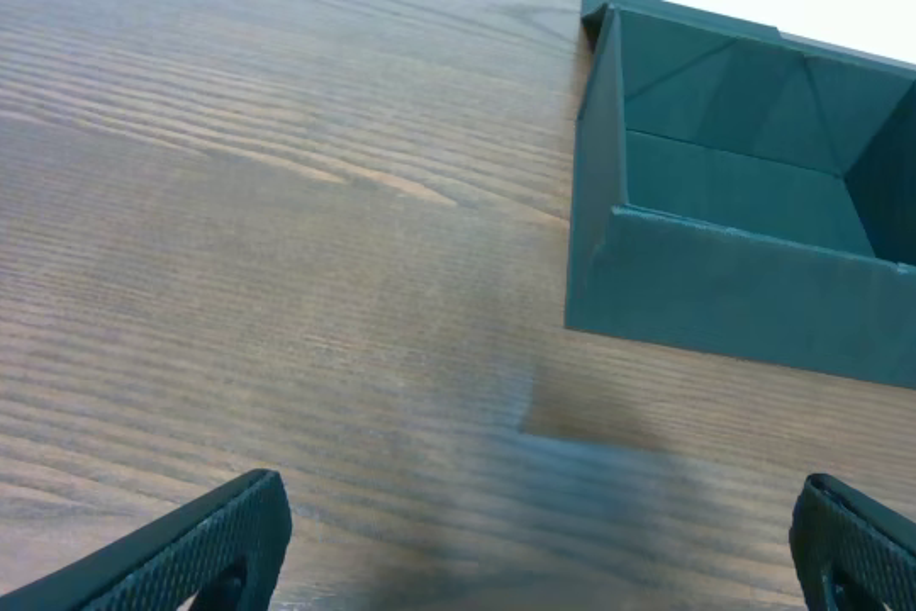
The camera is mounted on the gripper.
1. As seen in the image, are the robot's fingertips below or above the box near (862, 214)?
below
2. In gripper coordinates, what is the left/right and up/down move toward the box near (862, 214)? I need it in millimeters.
217 millimeters right, 33 millimeters down
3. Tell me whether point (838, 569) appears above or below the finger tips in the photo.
below
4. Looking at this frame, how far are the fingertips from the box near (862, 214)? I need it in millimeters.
roughly 359 millimeters
